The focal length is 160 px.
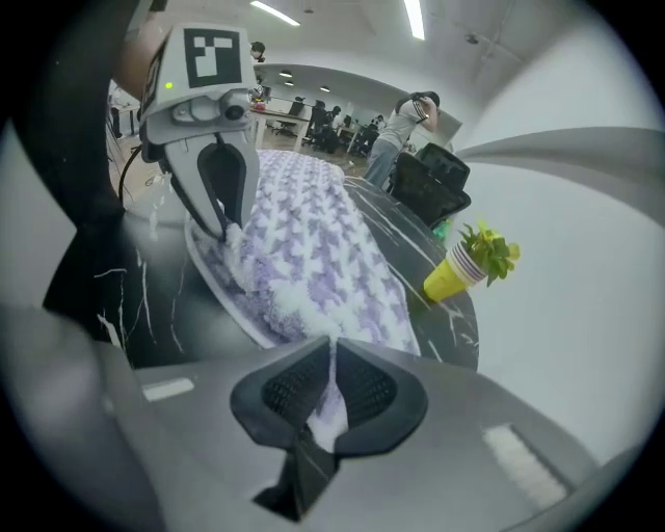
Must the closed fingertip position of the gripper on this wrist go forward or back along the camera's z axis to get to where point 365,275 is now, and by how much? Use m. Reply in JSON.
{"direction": "forward", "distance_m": 0.125}

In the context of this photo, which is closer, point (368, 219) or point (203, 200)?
point (203, 200)

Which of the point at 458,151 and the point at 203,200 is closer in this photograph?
the point at 203,200

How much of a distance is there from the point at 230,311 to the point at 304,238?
142 millimetres

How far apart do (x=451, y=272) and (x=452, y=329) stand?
114 millimetres

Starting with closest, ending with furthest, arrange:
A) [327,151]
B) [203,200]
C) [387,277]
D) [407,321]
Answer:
[203,200]
[407,321]
[387,277]
[327,151]

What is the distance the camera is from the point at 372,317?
189 mm

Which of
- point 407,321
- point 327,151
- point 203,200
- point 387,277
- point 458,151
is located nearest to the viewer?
point 203,200

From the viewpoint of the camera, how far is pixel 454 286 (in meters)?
0.23

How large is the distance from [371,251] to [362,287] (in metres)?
0.08

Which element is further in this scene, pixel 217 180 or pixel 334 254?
pixel 334 254

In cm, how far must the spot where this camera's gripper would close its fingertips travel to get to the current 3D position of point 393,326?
11.9

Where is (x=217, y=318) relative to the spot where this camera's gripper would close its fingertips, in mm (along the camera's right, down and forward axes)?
(-107, 1, 16)

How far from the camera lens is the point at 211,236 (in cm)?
12.3

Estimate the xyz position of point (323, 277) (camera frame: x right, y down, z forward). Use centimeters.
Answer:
(-1.8, 2.2, 20.1)

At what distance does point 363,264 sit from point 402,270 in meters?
0.10

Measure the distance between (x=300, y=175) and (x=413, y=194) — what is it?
889 millimetres

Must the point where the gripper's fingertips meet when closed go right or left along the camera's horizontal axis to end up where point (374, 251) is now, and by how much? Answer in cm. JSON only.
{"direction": "right", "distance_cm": 7.2}

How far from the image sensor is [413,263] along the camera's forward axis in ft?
1.06

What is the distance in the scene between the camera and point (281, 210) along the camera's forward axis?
25.4cm

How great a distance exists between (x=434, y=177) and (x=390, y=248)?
77.7cm

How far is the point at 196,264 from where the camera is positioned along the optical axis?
0.14 metres

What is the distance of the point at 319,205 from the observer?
31.3cm

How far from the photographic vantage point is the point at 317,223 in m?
0.27

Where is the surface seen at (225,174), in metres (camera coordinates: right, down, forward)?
(-0.123, -0.096, 0.138)

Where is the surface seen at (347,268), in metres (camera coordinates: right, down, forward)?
(0.015, 0.011, 0.230)

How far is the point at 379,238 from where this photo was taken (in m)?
0.33
